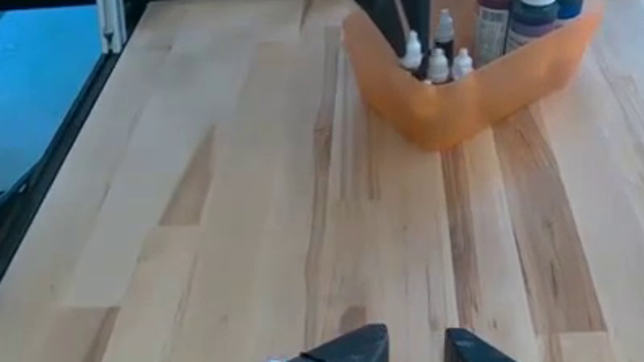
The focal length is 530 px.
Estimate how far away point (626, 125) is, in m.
0.420
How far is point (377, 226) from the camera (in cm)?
37.2
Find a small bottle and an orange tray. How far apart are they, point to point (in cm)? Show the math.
Small bottle: at (532, 20), depth: about 39.5 cm
Orange tray: at (443, 112), depth: about 38.2 cm
Gap across the image: about 10.1 cm
Depth gap = 39.5 - 38.2 = 1.3 cm
Straight-line distance = sqrt(gap across the image^2 + depth gap^2) = sqrt(10.1^2 + 1.3^2) = 10.2 cm
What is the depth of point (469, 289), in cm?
33.5
